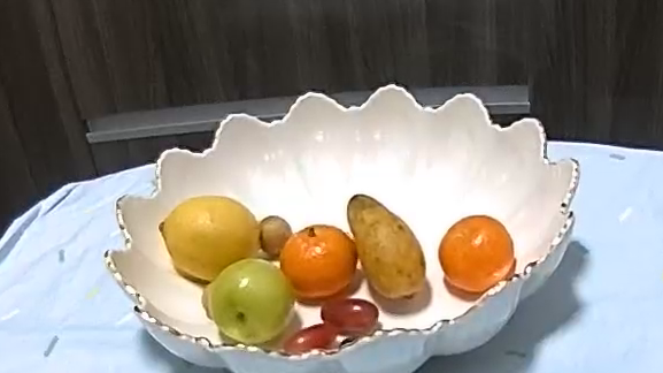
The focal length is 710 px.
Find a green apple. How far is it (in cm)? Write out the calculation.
Location: (253, 295)
Opposite edges: (214, 320), (289, 283)
Apparent size = sqrt((289 - 214)^2 + (320 - 283)^2) = 84 px
True size ≈ 4.7 cm
Distance from the camera = focal length * true size / apparent size = 710 * 4.7 / 84 = 39.7 cm
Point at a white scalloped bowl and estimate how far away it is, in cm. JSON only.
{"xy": [438, 166], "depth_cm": 50.6}
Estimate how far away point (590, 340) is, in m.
0.383
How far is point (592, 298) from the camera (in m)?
0.411
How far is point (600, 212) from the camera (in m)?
0.484
